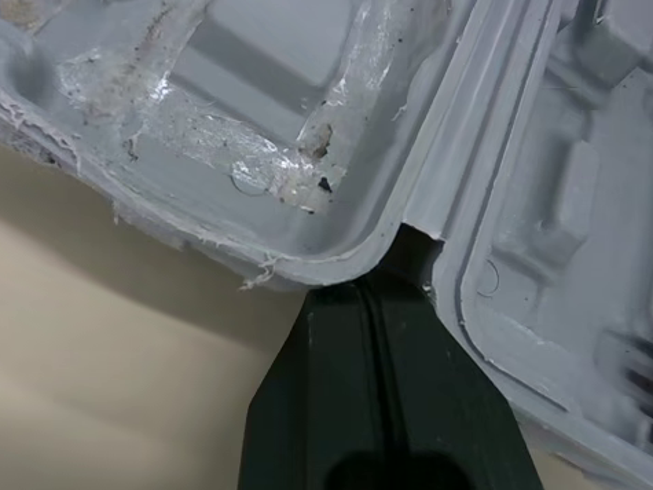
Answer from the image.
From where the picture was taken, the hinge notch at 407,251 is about 0.090 metres away.
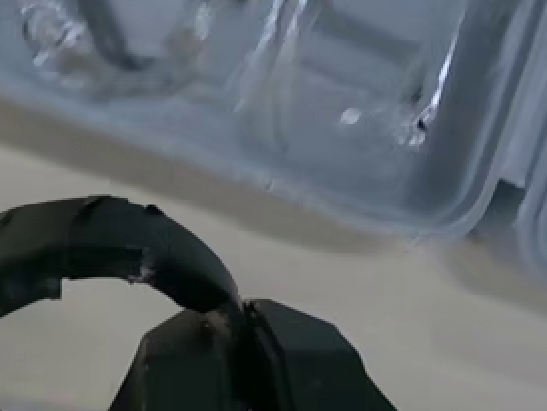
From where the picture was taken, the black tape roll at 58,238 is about 0.086 metres away.
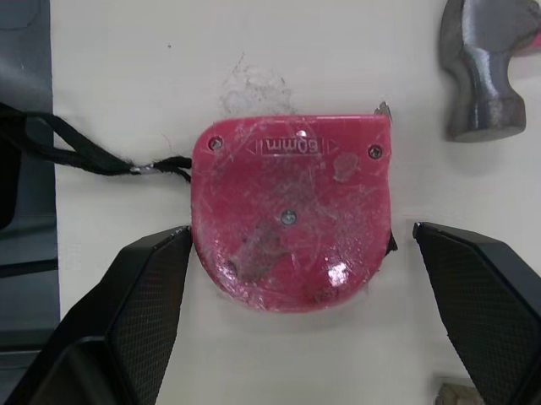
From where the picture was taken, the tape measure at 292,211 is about 0.091 metres away.
